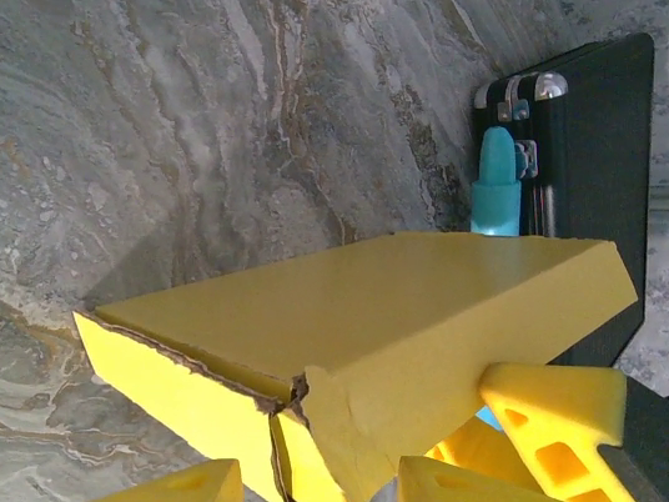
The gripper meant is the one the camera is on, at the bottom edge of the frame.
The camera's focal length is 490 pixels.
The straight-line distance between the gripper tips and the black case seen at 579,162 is 349 mm.
